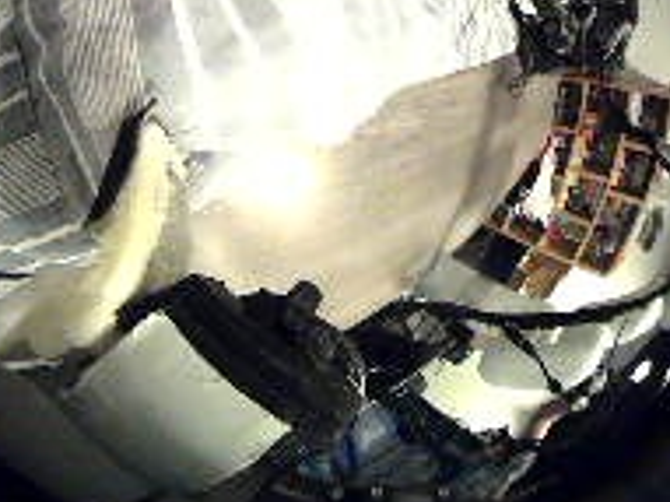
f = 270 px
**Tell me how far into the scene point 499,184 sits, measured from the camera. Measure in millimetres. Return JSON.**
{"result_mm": 459}

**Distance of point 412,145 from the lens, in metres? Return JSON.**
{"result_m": 0.222}

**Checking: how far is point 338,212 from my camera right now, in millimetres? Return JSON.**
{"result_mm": 214}

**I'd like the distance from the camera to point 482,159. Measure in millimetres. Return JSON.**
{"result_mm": 345}

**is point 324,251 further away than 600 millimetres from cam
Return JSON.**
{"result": false}

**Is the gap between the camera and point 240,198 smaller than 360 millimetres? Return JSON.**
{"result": true}

